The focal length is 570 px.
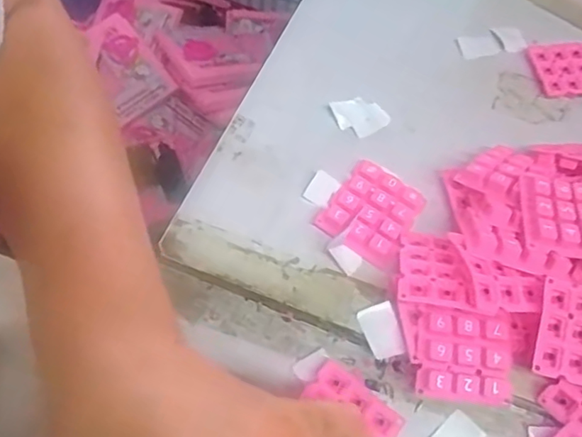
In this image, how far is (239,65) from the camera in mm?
944

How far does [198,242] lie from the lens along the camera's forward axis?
0.334 m

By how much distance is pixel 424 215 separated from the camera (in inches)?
14.01

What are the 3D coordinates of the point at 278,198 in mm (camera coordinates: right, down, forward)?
(-7, -12, 353)

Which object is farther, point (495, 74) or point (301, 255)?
point (495, 74)

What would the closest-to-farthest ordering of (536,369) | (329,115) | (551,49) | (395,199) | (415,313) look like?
(536,369) < (415,313) < (395,199) < (329,115) < (551,49)

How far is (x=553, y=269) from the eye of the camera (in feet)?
0.997

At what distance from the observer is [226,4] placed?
1.180m

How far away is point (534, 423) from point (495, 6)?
326 millimetres

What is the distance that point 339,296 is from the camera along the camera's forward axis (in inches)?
12.69

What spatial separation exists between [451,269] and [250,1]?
1020 mm

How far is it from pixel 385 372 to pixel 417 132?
170mm

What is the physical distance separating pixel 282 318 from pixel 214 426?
13.5 centimetres

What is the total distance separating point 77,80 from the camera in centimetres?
29.5

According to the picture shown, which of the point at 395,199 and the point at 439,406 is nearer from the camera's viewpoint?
the point at 439,406

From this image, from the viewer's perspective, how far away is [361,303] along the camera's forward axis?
12.61 inches

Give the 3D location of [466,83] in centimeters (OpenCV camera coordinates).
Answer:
(13.1, -10.1, 41.8)

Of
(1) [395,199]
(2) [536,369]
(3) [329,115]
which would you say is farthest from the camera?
(3) [329,115]

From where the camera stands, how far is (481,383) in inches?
11.43

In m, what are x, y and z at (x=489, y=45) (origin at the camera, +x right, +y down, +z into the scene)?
(0.155, -0.135, 0.437)

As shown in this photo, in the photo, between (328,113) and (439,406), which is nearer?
(439,406)

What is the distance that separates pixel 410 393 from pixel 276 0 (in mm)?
1020

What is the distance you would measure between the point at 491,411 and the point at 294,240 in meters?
0.146
